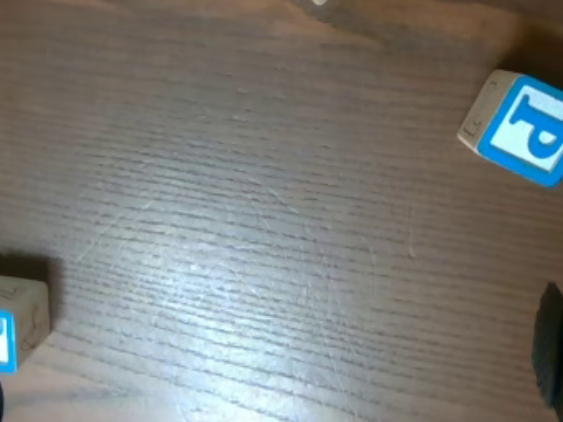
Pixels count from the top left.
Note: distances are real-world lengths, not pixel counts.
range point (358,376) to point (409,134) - 4.4 inches
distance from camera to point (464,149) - 8.4 inches
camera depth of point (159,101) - 8.6 inches
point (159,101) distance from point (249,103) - 1.5 inches
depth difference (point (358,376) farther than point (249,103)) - 1.3 inches
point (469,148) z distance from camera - 8.4 inches
